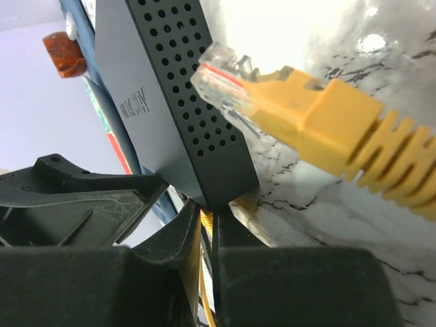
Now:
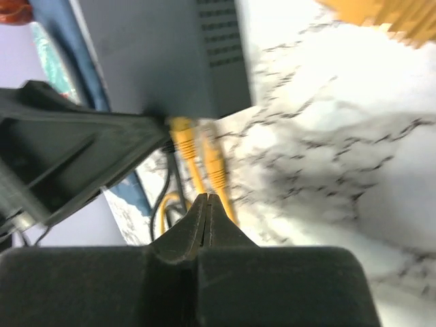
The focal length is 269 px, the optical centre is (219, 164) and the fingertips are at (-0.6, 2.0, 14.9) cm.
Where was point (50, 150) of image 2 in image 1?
[58, 228]
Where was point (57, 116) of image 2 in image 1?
[57, 200]
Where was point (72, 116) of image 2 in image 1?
[69, 197]
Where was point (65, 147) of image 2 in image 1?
[69, 224]
